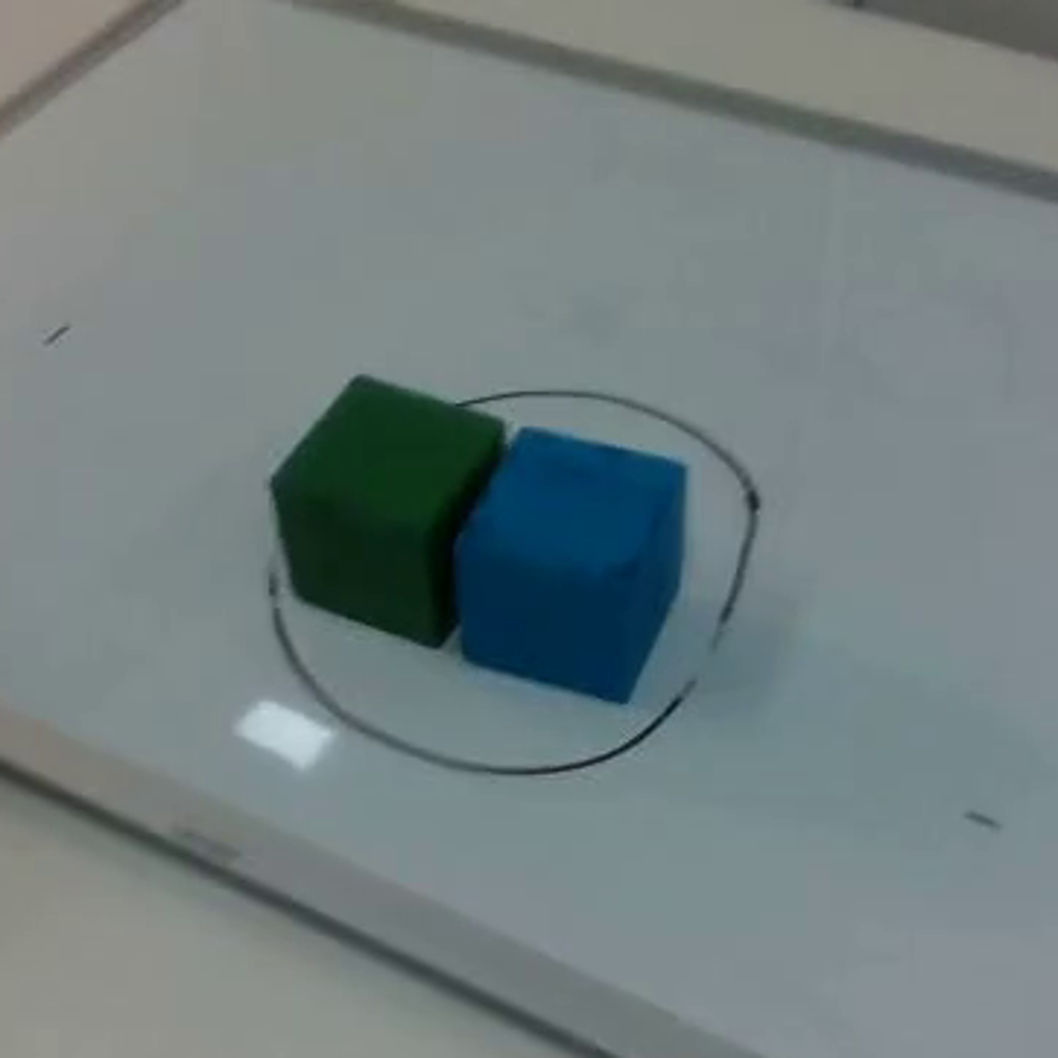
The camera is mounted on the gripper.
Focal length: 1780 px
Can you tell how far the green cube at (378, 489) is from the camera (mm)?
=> 487 millimeters
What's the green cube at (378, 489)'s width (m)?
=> 0.05 meters
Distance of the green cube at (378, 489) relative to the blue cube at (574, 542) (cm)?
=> 6 centimeters
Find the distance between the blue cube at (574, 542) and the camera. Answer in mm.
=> 465 millimeters
